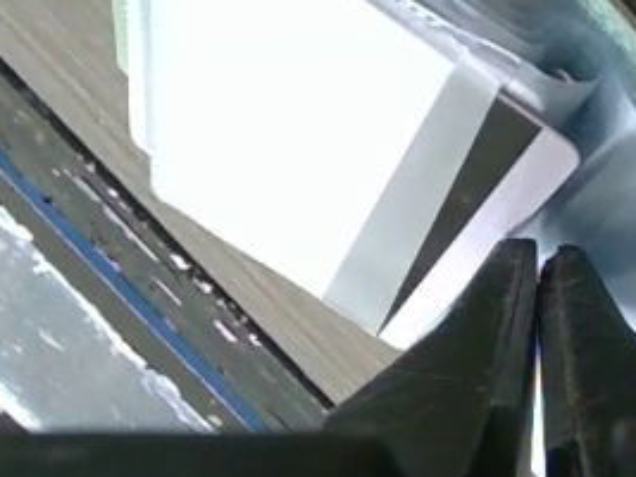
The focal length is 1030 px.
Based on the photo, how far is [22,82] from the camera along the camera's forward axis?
12.21 inches

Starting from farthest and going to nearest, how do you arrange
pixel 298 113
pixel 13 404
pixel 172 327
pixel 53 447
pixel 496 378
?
pixel 13 404 > pixel 172 327 > pixel 298 113 > pixel 496 378 > pixel 53 447

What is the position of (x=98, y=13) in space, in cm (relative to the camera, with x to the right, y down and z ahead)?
(-4.6, -4.9, 23.5)

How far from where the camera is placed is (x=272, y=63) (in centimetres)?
14.7

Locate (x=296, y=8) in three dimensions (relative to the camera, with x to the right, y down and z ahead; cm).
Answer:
(-0.2, -3.0, 13.4)

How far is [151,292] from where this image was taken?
350 millimetres

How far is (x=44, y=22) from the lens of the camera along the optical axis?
264 millimetres

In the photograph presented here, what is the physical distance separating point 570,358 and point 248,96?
0.256 ft

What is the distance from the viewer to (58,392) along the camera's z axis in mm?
607

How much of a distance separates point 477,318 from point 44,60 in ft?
0.656

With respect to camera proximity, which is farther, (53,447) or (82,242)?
(82,242)

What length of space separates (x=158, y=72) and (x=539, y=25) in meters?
0.072

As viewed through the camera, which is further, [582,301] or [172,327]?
[172,327]

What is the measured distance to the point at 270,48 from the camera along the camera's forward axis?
0.145 meters

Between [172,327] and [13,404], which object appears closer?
[172,327]

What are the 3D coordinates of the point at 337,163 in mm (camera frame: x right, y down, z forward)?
(3, -11, 156)

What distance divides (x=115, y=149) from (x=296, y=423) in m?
0.103

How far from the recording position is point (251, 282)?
0.278 meters

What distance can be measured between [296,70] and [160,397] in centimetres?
30.1

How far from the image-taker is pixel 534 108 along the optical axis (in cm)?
12.0

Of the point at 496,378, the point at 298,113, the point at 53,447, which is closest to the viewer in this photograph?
the point at 53,447

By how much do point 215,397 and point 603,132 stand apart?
263 millimetres

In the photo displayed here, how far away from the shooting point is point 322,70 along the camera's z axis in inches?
5.53
